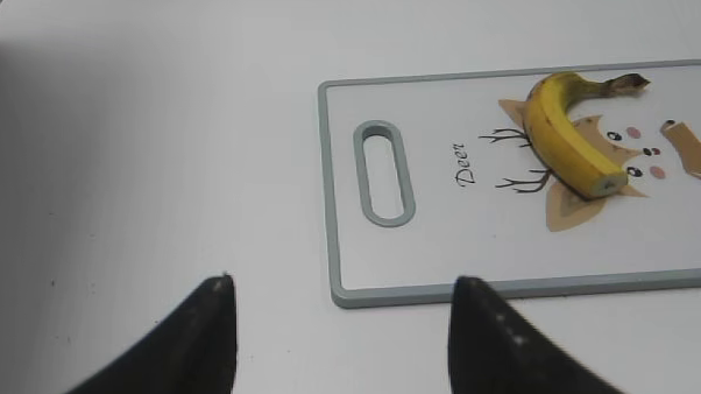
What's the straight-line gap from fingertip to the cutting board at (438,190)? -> 33.4 cm
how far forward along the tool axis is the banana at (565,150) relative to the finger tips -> 30.8 cm
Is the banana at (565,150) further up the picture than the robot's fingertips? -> yes
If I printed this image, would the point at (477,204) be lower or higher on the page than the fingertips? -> higher
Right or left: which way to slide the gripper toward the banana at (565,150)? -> right
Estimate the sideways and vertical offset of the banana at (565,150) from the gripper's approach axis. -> right: 17.2 cm, then down: 6.6 cm
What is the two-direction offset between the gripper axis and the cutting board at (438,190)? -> right: 7.9 cm, then down: 9.9 cm
